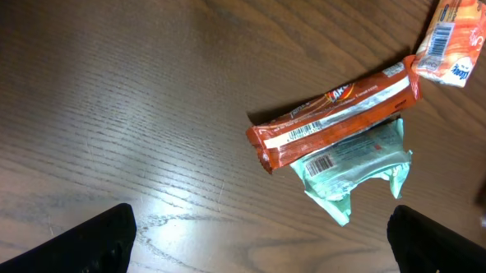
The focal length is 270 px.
Q: how far up or down should you move the gripper, in its own frame, to line up on the orange bar wrapper at column 449, row 50, in cm? Round it.
A: up: 3
Q: how far is the mint-green packet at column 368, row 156 off the gripper centerline, left or right, in cm? Round it.
A: right: 10
Q: Does the orange bar wrapper at column 449, row 50 lie left or right of the jaws?
A: right
Q: Along the gripper's pointing direction, how far is the fingertip plane from the mint-green packet, in cm? Round it. Digits only.
A: 14
